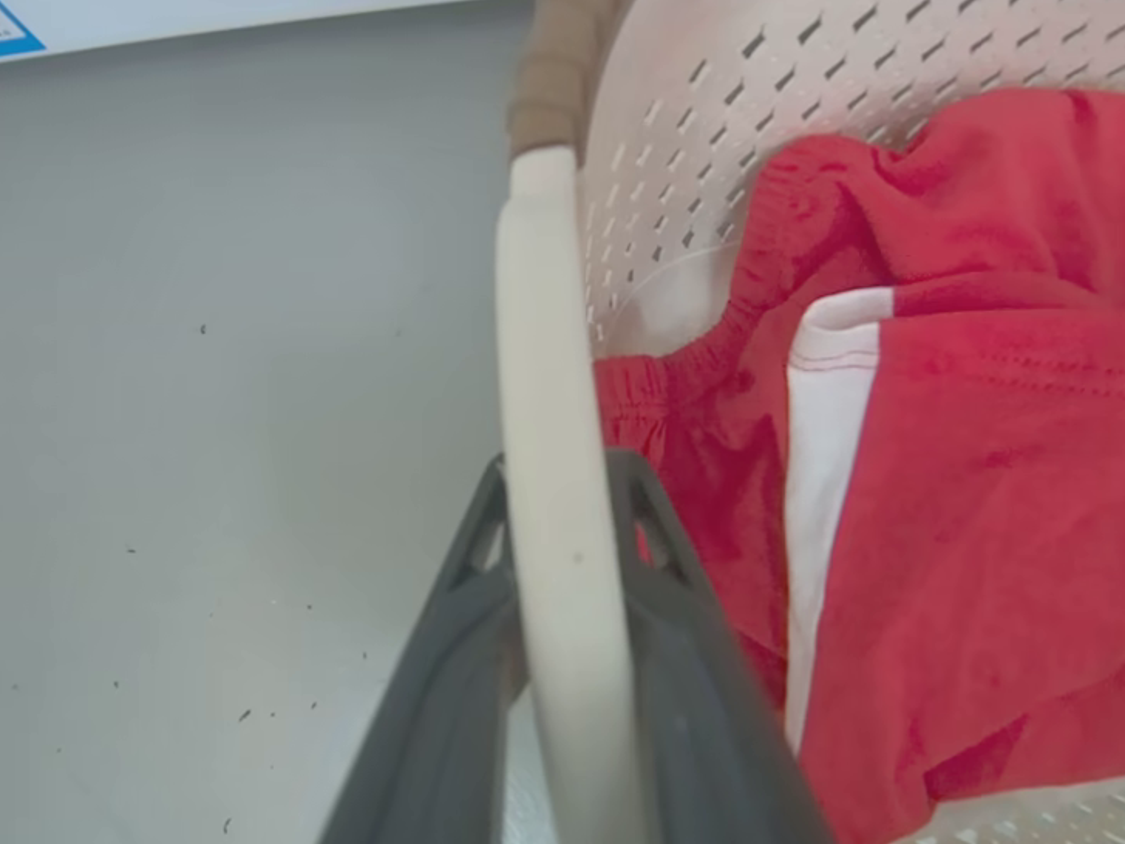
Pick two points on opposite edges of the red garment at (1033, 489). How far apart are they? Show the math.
Actual size ≈ 15.5 cm
Endpoints: (950, 109), (1097, 779)
Size in the image = √((1097 - 950)² + (779 - 109)²) = 686 px
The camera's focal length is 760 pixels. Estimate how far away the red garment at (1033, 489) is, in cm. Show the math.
Distance from the camera = focal length × actual size / size in the image = 760 × 15.5 / 686 = 17.2 cm
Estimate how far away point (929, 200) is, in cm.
17.3
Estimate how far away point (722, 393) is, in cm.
18.4
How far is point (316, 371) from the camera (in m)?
0.23
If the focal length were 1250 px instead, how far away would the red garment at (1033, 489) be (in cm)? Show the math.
Distance from the camera = focal length × actual size / size in the image = 1250 × 15.5 / 686 = 28.2 cm
